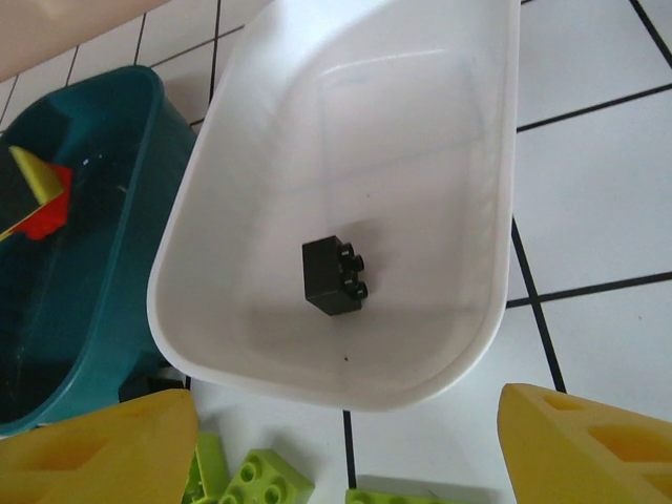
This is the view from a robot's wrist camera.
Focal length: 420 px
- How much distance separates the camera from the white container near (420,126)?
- 0.258 m
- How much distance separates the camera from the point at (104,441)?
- 0.069 m
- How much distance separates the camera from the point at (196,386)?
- 0.245 m
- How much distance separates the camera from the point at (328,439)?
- 0.207 m
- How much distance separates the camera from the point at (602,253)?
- 0.195 m
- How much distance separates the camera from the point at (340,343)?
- 0.221 m
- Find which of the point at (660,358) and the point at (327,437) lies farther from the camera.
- the point at (327,437)
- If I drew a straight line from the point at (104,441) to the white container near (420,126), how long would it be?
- 0.238 m
